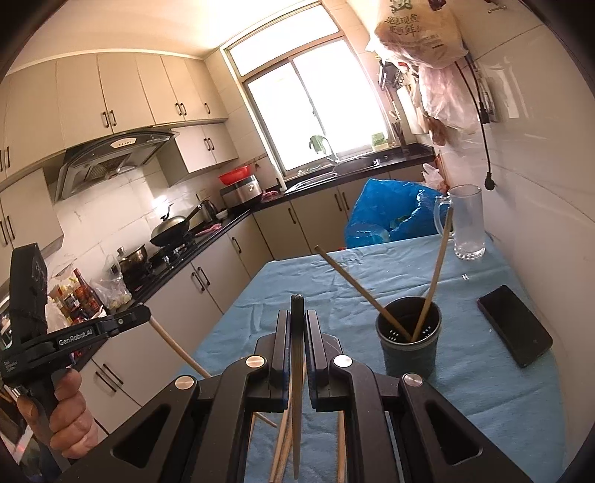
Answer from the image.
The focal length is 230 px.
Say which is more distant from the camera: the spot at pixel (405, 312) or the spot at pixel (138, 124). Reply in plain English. That would be the spot at pixel (138, 124).
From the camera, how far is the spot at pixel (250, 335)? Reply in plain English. Maybe 48.5 centimetres.
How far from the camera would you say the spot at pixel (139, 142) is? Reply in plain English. 102.4 centimetres.
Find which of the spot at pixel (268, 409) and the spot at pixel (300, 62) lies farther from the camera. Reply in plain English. The spot at pixel (300, 62) lies farther out.
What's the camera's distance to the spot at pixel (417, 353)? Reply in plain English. Close to 21.3 centimetres.
